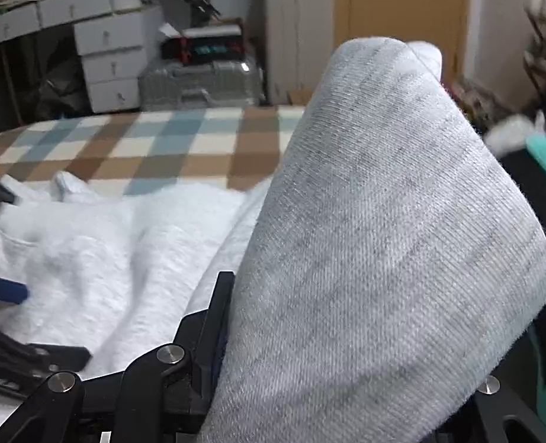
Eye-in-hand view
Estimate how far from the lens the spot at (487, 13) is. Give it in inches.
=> Close to 59 in.
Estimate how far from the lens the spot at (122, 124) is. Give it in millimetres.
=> Its depth is about 567 mm.
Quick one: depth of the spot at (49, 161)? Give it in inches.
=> Somewhere near 18 in.
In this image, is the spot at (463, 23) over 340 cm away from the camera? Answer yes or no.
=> no
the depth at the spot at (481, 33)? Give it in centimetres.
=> It's about 159 cm away.
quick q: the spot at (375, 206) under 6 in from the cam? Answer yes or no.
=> yes
